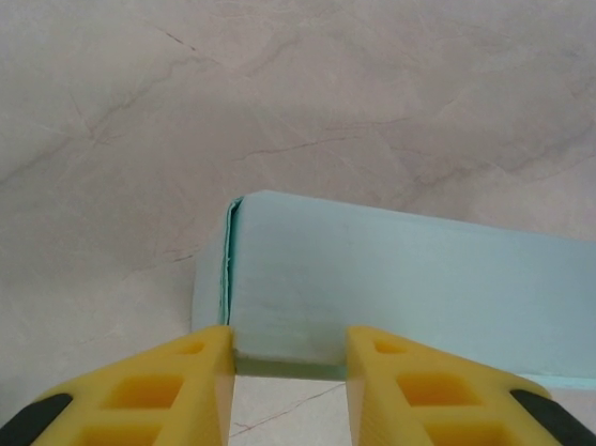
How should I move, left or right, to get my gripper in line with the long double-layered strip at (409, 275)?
Right.
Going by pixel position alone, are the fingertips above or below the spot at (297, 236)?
Below.
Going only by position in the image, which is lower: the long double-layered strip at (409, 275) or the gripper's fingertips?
The gripper's fingertips.
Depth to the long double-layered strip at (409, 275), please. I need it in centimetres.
10.6 centimetres.
